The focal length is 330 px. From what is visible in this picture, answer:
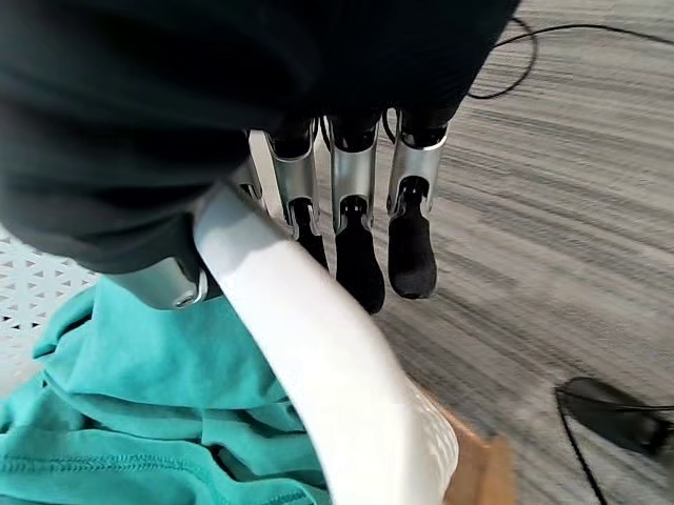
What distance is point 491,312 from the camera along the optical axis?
553 mm

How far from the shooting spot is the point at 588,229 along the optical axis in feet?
1.725

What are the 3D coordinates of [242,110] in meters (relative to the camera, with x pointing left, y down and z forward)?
(0.014, -0.029, 0.061)

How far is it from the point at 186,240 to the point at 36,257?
271mm

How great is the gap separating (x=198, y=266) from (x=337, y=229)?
6.6 centimetres

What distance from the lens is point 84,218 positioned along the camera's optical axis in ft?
0.209

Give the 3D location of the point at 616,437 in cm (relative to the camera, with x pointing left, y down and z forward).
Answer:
(-39.7, 22.6, 44.0)

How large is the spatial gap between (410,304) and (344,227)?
506 mm

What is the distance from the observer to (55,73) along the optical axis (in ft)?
0.144

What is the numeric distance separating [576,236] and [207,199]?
0.626 metres

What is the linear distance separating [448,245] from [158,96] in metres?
0.621

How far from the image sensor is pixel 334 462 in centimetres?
6.8

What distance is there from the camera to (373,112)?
0.276ft

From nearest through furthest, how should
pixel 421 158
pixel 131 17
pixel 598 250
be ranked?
pixel 131 17 → pixel 421 158 → pixel 598 250

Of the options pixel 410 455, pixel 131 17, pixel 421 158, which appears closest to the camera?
pixel 131 17

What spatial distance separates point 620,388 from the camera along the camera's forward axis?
1.494 ft

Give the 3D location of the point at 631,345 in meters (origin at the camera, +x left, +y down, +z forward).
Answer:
(-0.438, 0.108, 0.465)

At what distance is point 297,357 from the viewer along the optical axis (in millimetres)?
73

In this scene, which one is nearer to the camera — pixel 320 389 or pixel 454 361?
pixel 320 389

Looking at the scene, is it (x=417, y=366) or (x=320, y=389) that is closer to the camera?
(x=320, y=389)

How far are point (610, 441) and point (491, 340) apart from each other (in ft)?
0.623

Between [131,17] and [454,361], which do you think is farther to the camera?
[454,361]

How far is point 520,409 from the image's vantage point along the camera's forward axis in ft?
1.633
